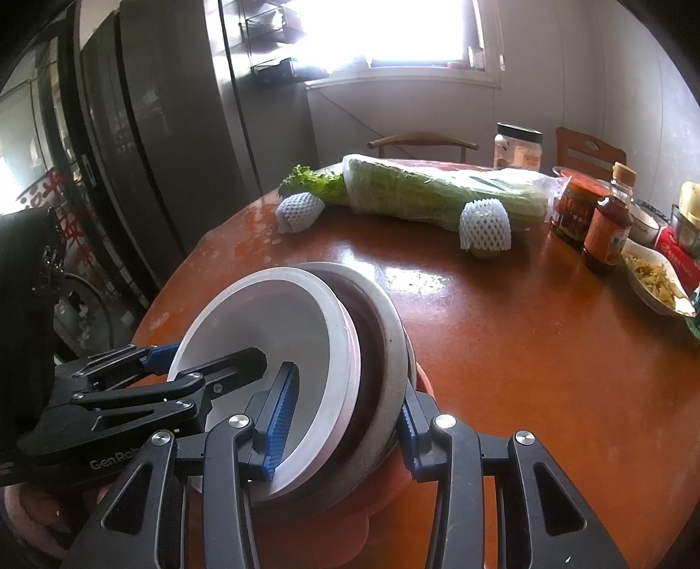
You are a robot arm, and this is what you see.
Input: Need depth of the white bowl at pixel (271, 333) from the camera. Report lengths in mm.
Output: roughly 146 millimetres
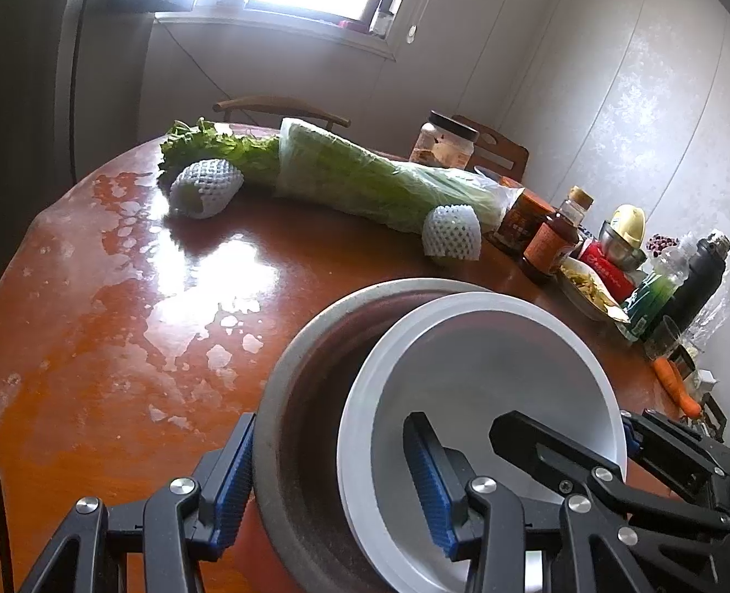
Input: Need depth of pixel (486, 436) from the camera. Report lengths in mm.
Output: roughly 130 millimetres
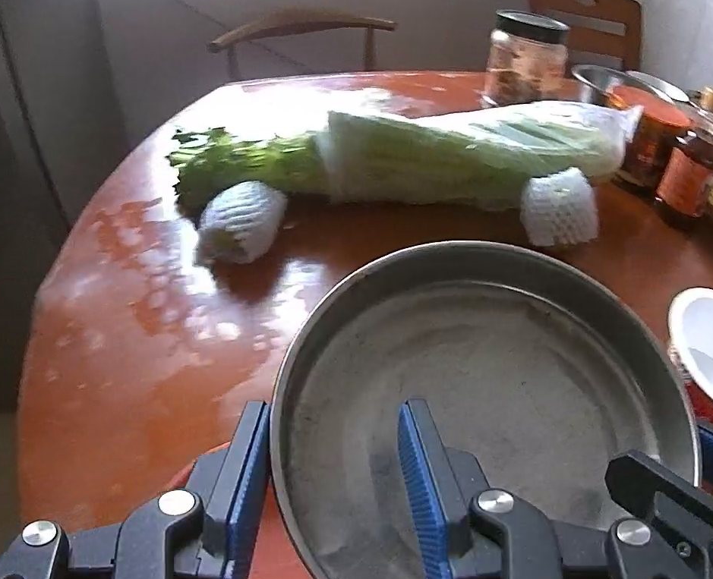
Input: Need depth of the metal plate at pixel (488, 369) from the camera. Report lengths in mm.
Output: roughly 156 millimetres
